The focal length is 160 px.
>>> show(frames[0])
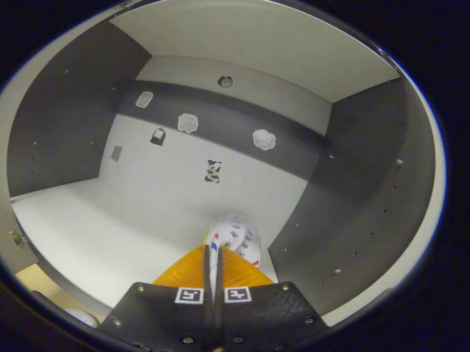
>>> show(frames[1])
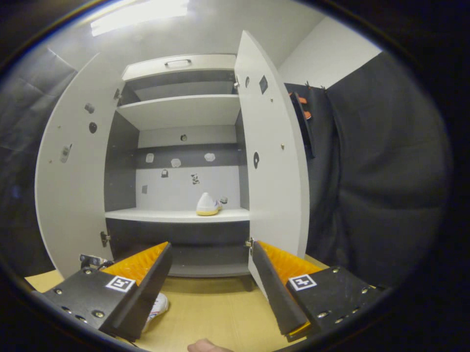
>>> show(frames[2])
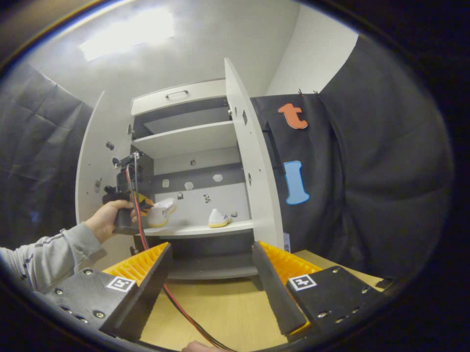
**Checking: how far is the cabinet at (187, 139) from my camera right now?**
The distance between the camera and the cabinet at (187, 139) comes out to 0.702 m.

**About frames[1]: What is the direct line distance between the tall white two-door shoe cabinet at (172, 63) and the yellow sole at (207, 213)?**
The 3D distance between the tall white two-door shoe cabinet at (172, 63) and the yellow sole at (207, 213) comes to 0.691 m.

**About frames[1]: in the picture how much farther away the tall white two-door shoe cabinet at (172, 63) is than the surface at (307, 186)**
The distance from the camera to the tall white two-door shoe cabinet at (172, 63) exceeds that to the surface at (307, 186) by 0.267 m.

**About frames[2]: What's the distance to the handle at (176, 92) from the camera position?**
The depth of the handle at (176, 92) is 0.624 m.

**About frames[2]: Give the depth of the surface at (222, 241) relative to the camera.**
The range from the camera to the surface at (222, 241) is 0.737 m.

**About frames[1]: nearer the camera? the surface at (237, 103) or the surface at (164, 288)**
Of the surface at (237, 103) and the surface at (164, 288), the camera is closer to the surface at (164, 288).

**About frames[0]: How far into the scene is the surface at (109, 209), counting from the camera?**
The surface at (109, 209) has a depth from the camera of 0.236 m.

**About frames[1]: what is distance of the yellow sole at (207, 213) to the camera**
Along the camera's viewing axis, the yellow sole at (207, 213) is 0.440 m out.

